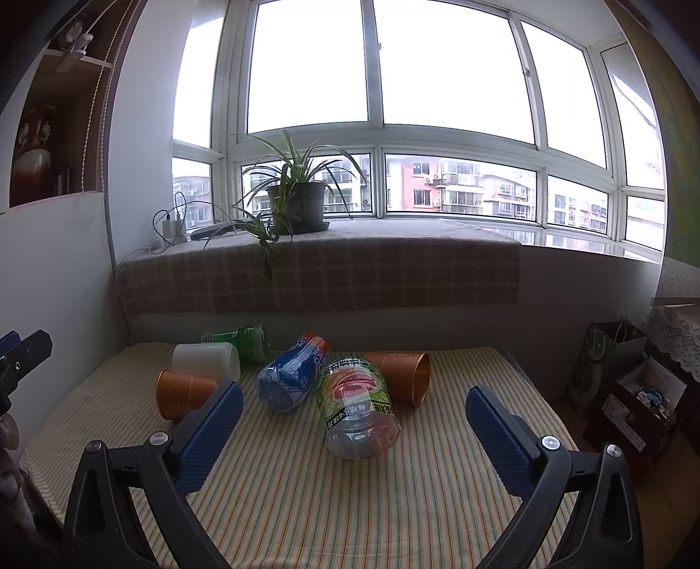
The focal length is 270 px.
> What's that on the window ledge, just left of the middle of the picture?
It's a potted plant with long, thin green leaves.
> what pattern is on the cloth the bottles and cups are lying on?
thin coloured stripes
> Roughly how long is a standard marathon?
A marathon is about 42.2 km long.
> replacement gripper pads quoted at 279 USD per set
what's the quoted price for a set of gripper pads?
279 USD
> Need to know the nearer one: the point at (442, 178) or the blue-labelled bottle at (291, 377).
blue-labelled bottle at (291, 377)
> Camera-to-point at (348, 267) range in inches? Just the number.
19.3
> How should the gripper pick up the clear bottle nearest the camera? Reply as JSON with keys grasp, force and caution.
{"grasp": "close the jaws across the sides of the body", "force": "light to moderate", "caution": "thin plastic may dent, and it can roll when nudged"}
